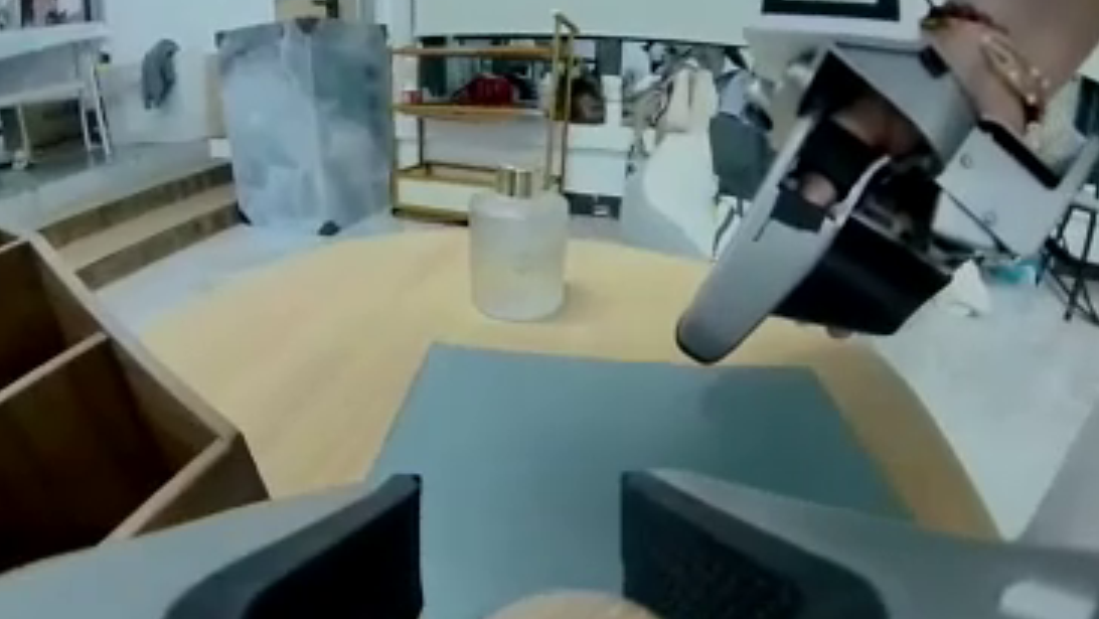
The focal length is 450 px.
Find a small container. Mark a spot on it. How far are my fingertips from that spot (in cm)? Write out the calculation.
Where the fingertips would meet: pixel (557, 459), depth: about 11.0 cm
Small container: pixel (520, 224), depth: about 28.1 cm
Forward = object depth - fingertip depth = 28.1 - 11.0 = 17.1 cm
Right of the fingertips: about -1.1 cm
Down from the fingertips: about -6.9 cm
Straight-line distance = sqrt(forward^2 + right^2 + down^2) = sqrt(17.1^2 + (-1.1)^2 + (-6.9)^2) = 18.5 cm
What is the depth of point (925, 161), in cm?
13.9
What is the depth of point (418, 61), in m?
1.99
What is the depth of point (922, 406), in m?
0.21
